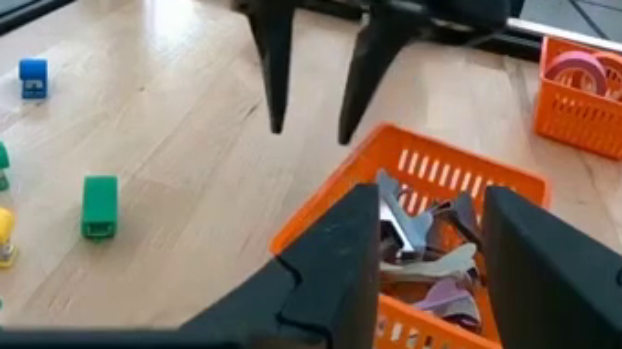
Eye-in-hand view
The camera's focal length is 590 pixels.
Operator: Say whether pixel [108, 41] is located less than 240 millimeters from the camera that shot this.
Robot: No
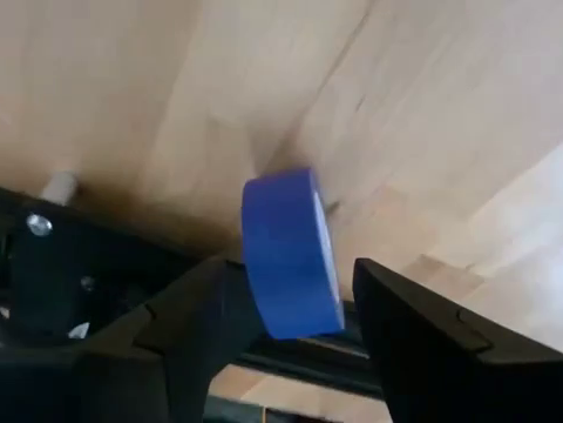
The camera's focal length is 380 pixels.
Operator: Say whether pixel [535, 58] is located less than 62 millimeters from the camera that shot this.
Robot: No
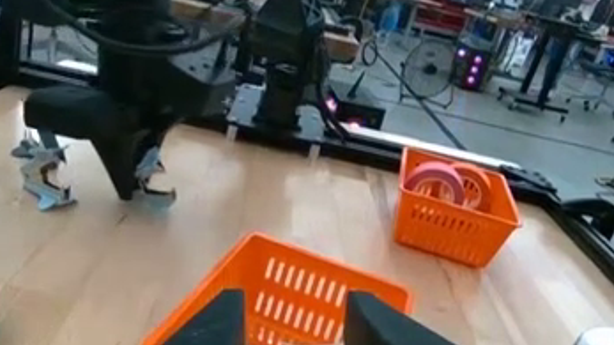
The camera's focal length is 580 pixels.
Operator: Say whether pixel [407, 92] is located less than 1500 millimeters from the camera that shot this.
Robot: No
